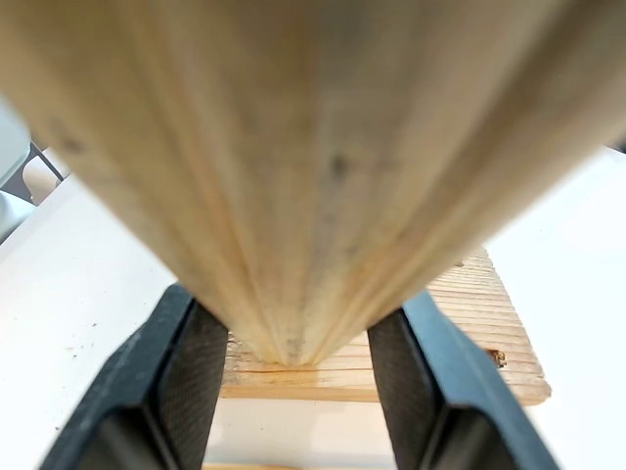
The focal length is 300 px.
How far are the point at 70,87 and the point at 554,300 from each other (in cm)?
34.7

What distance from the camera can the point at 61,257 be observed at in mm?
206

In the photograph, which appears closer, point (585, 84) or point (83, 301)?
point (585, 84)

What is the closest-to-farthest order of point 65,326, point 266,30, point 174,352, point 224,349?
1. point 266,30
2. point 174,352
3. point 224,349
4. point 65,326

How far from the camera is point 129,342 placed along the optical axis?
6.3 cm

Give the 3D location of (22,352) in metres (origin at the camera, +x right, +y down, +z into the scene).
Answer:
(-0.163, 0.057, 0.166)

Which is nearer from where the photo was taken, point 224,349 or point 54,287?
point 224,349

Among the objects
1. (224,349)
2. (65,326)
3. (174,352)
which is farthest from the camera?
(65,326)

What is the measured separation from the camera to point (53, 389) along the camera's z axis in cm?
15.9

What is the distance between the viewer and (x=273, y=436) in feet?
0.528

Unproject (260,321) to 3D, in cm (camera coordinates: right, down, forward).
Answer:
(-1.2, 1.7, 7.2)

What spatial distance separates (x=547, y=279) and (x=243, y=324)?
12.50 inches

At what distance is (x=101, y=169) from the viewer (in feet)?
0.130

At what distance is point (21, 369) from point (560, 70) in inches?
9.54

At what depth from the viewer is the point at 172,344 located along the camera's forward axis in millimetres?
62

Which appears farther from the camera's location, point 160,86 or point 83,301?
point 83,301

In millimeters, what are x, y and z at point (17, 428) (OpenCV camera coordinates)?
(-147, 89, 145)

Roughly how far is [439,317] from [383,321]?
0.014 m

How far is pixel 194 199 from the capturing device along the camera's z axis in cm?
4.4

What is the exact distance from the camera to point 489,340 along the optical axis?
0.168 meters

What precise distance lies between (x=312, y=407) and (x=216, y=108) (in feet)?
0.571

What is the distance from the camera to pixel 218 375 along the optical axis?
0.082 meters
